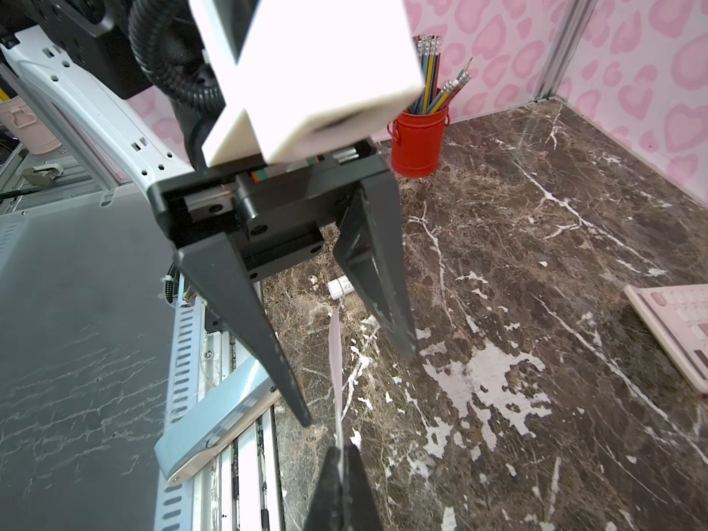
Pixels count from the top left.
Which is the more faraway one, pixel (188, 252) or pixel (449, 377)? Pixel (449, 377)
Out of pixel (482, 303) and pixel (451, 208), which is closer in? Pixel (482, 303)
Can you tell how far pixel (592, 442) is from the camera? 0.323 meters
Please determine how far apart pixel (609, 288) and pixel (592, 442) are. 0.201 meters
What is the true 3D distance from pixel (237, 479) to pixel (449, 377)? 0.263 meters
